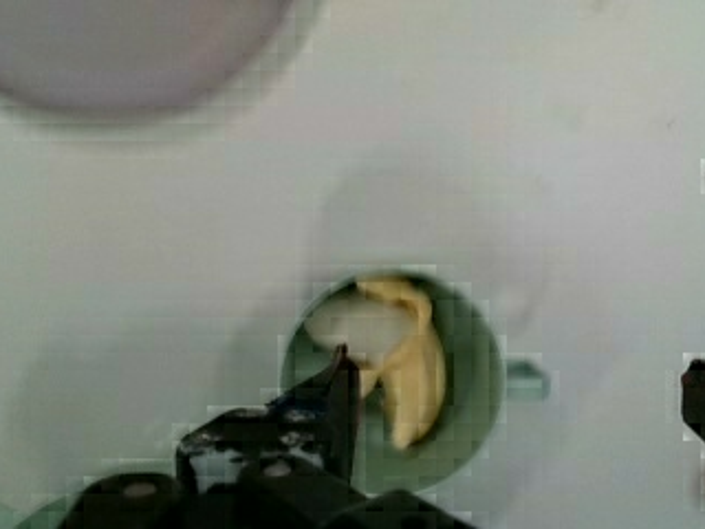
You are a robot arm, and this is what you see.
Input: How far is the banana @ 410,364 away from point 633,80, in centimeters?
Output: ~21.4 cm
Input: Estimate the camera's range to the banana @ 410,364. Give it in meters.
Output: ~0.388 m
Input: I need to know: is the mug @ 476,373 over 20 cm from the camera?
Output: Yes
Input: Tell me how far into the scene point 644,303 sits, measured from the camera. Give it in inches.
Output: ~15.6 in
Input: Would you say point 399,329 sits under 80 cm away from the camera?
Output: Yes
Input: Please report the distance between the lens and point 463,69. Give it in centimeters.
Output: ~40.8 cm
